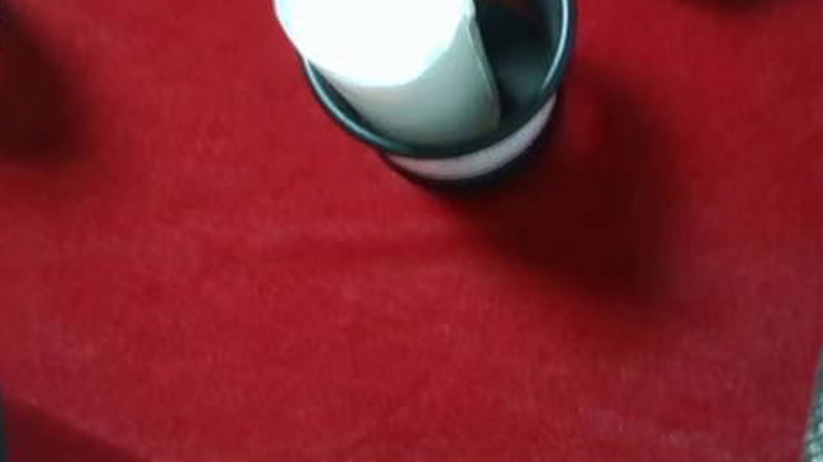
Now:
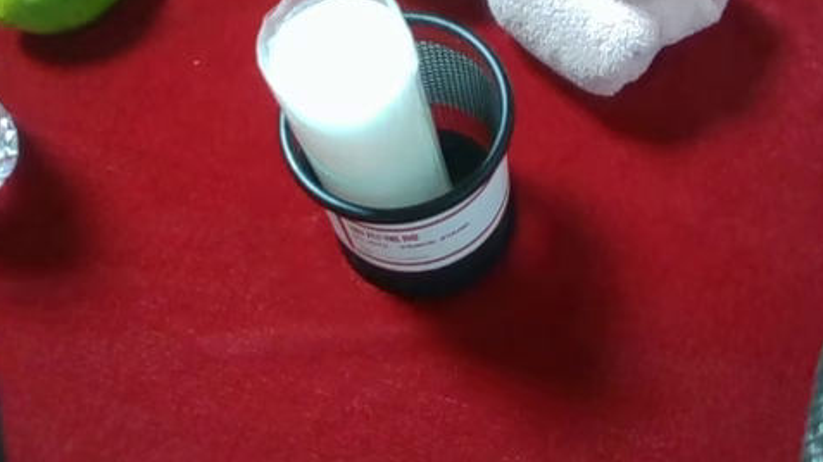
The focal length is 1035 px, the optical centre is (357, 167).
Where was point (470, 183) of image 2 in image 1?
[523, 115]
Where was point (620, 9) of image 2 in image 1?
out of view
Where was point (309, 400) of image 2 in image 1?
[339, 304]
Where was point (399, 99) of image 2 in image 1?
[447, 52]
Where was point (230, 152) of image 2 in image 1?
[235, 19]
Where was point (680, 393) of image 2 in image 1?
[740, 299]
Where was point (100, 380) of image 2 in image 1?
[115, 280]
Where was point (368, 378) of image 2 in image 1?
[401, 281]
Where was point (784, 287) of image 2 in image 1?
out of view
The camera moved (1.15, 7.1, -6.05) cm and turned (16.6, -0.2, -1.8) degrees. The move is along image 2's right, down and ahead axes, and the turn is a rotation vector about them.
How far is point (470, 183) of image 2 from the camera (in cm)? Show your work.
Same point in image 1: (523, 115)
Lens distortion: small
With the camera's turn undone = (523, 115) rotated by (-16.6, 0.2, 1.8) degrees = (528, 425)
Disparity in y = 425 − 183 = 242 px
Pixels from centre = 425 − 167 = 258 px
Depth = (focal length × move down − pixels from centre × move ahead) / disparity = (1035 × 7.1 − 258 × (-6.05)) / 242 = (7348.5 − (-1560.9)) / 242 = 8909.4 / 242 = 36.8 cm
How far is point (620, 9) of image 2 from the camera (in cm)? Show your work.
Same point in image 1: out of view, so can't triangulate
Depth ≈ 42.7 cm
